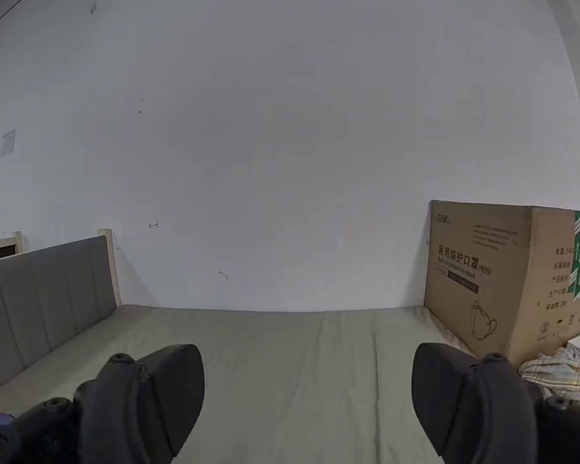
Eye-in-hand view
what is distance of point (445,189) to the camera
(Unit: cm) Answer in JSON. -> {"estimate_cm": 104.3}
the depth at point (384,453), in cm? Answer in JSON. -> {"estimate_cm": 37.7}
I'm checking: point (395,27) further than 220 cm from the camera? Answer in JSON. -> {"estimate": false}
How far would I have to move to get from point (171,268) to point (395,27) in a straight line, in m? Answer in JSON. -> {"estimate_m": 1.561}
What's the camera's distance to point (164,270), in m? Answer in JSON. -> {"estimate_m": 1.135}
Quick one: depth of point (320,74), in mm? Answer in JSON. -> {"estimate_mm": 1010}
